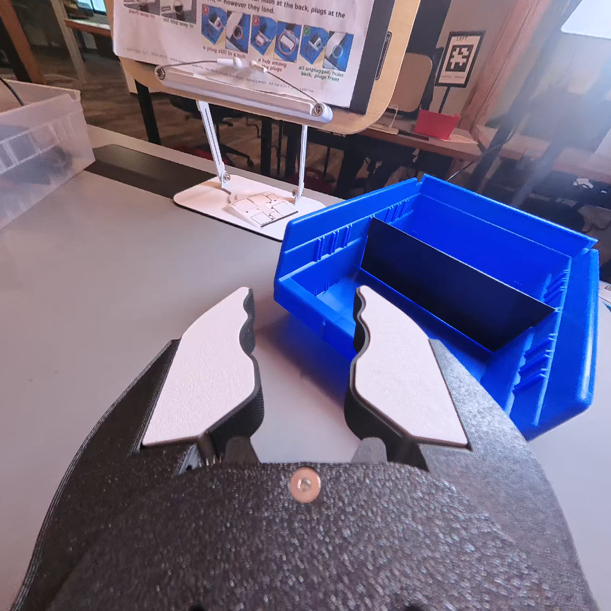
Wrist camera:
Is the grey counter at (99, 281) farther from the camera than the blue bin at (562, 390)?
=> yes
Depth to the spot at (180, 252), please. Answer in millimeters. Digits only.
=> 326
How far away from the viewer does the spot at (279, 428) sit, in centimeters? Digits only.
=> 19.5
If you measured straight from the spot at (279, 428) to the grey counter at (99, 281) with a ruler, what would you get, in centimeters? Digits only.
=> 24.5
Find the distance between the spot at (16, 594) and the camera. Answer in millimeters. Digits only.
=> 123
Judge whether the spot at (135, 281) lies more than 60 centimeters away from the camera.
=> no
